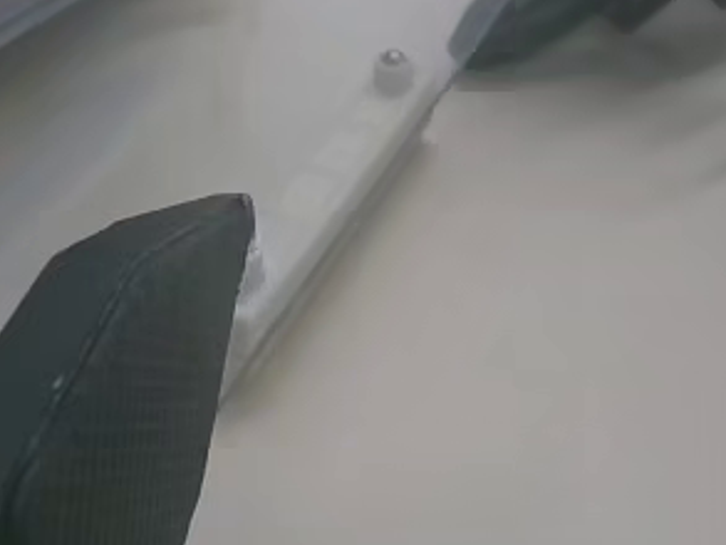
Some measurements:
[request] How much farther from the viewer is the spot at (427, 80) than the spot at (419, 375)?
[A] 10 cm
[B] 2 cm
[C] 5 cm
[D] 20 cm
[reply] A
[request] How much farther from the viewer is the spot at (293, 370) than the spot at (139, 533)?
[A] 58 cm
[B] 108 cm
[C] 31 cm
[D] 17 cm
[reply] D
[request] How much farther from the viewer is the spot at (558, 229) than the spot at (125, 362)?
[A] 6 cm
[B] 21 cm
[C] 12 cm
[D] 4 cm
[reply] B
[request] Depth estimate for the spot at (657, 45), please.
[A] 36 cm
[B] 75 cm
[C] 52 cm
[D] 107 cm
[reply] A
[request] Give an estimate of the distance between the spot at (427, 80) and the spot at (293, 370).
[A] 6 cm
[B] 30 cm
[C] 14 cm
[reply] C
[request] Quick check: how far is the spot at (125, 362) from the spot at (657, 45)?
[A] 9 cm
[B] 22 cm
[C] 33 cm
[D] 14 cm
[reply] C
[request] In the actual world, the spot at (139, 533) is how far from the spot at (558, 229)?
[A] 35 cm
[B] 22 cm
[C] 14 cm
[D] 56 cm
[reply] B
